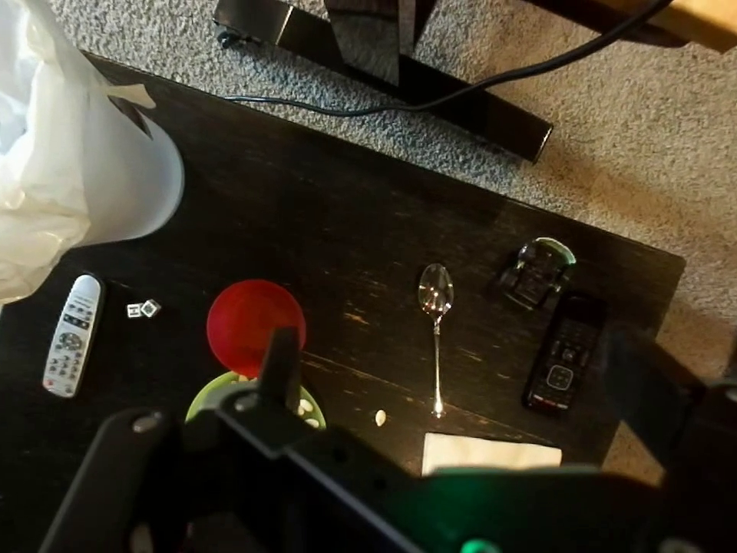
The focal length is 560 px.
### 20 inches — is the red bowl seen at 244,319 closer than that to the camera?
no

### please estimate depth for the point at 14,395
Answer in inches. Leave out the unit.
29.4

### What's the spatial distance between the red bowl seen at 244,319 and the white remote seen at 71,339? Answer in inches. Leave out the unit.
9.3

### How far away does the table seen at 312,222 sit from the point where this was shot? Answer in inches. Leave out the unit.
27.7

